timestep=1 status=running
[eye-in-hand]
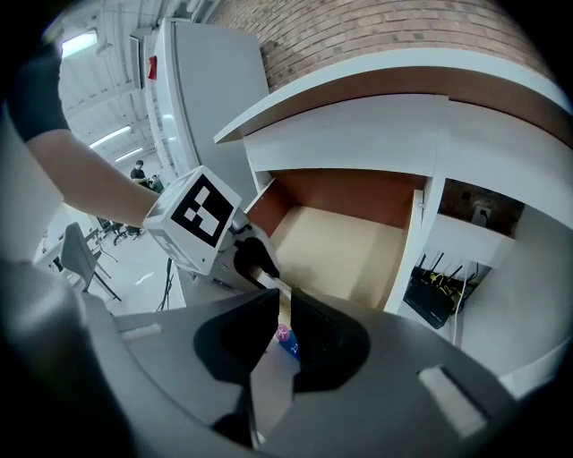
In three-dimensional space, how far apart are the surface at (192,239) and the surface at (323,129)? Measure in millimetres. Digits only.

188

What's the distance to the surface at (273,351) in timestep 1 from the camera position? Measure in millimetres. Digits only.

152

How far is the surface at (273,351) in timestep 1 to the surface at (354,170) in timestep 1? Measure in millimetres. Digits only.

290

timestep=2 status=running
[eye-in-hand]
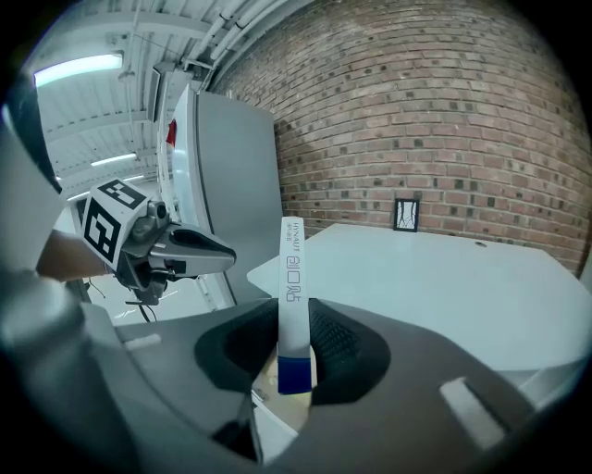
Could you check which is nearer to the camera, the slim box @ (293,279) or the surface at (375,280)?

slim box @ (293,279)

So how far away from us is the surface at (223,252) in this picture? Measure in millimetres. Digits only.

167

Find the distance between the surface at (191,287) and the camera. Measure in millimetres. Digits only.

1212

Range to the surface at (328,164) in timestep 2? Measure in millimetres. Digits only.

737

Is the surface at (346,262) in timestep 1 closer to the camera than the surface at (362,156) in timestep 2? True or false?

True.

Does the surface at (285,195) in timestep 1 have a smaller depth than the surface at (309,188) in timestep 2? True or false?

True.

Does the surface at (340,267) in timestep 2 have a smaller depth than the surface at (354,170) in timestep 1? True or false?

False.

